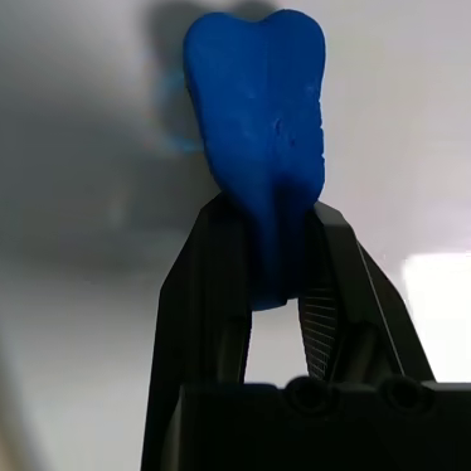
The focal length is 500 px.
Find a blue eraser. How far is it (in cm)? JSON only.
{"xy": [255, 72], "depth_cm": 12.2}
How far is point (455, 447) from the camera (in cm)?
6.3
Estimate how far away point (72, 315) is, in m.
0.146
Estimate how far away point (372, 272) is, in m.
0.104
